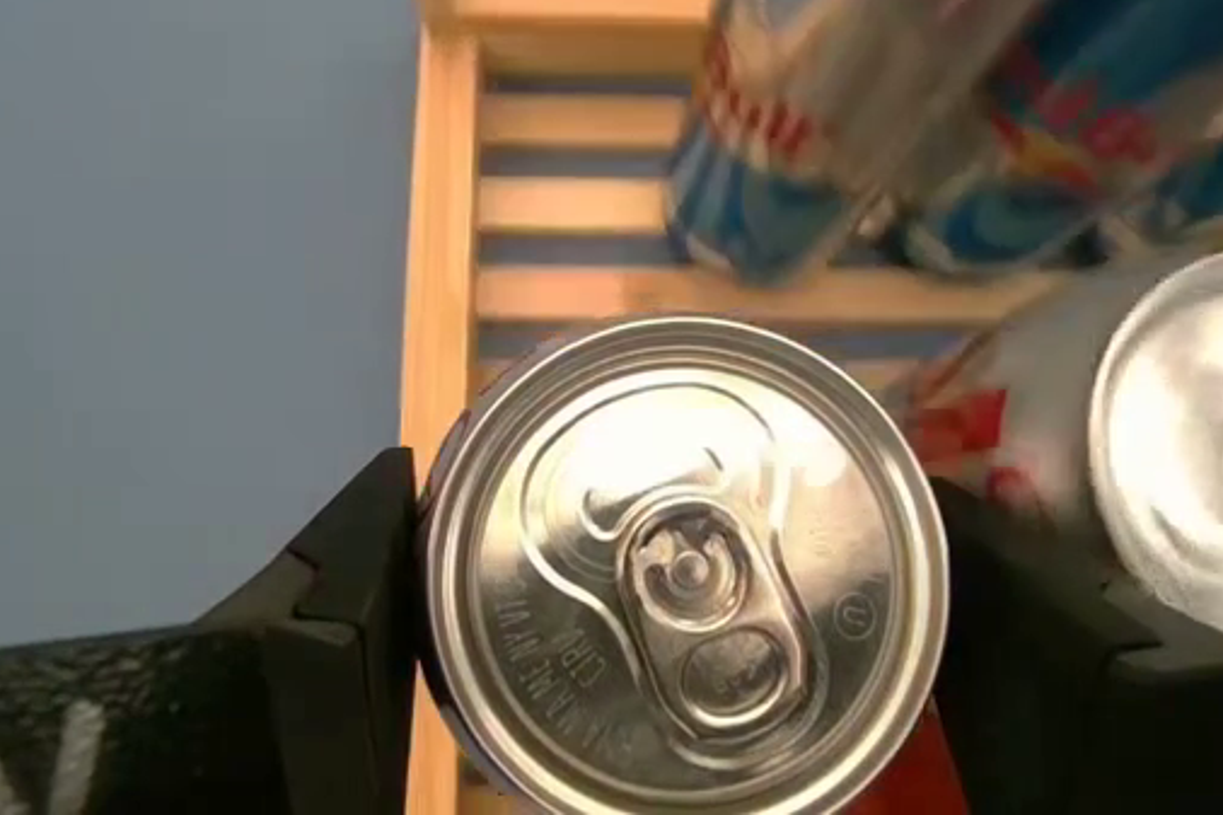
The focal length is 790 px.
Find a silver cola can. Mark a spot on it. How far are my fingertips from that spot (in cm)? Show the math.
Where the fingertips would meet: at (702, 520), depth ≈ 10.9 cm
Silver cola can: at (687, 550), depth ≈ 8.2 cm
Ahead = object depth - fingertip depth = 8.2 - 10.9 = -2.7 cm
Right of the fingertips ≈ -0.4 cm
Down from the fingertips ≈ -0.1 cm
Total distance = sqrt(ahead^2 + right^2 + down^2) = sqrt((-2.7)^2 + (-0.4)^2 + (-0.1)^2) = 2.7 cm
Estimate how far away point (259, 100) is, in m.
0.241
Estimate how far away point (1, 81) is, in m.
0.241
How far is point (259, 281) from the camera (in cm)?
22.8
